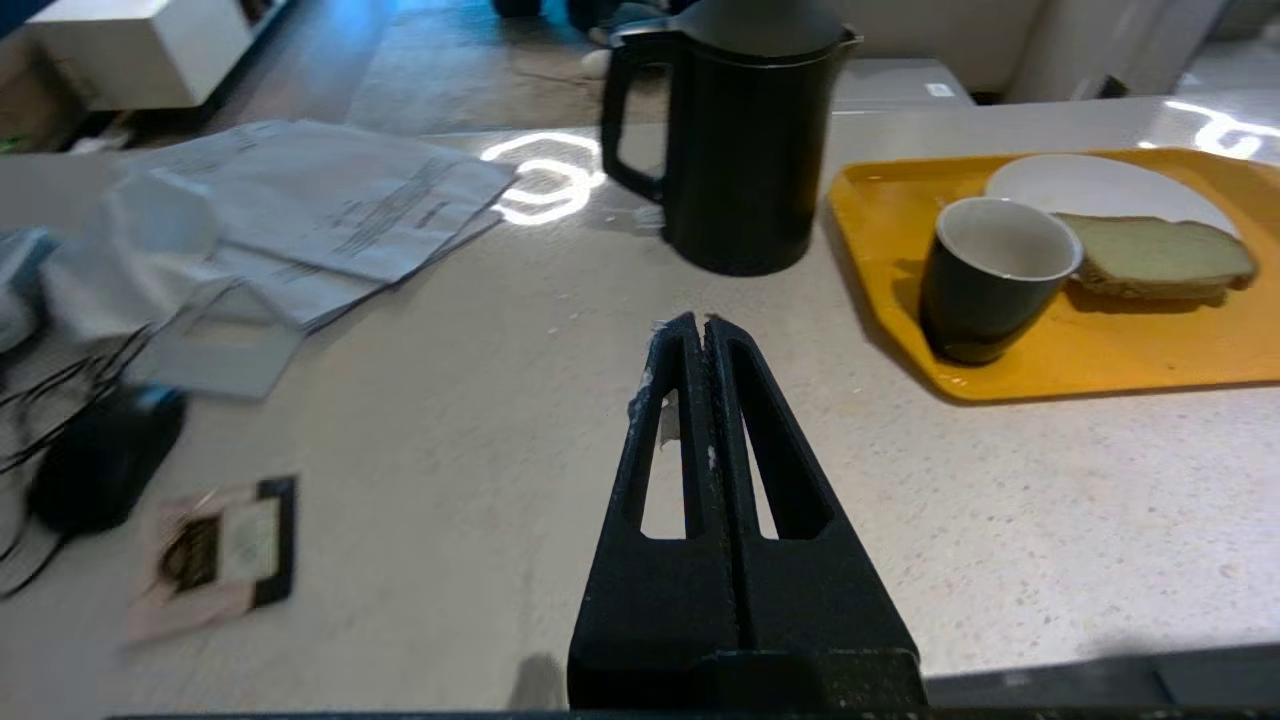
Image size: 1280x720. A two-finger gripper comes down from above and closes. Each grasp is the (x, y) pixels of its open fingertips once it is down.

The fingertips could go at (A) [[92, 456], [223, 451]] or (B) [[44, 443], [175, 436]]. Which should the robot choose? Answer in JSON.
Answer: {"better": "B", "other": "finger_hits_object"}

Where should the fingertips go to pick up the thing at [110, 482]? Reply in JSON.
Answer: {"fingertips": [[41, 447], [171, 444]]}

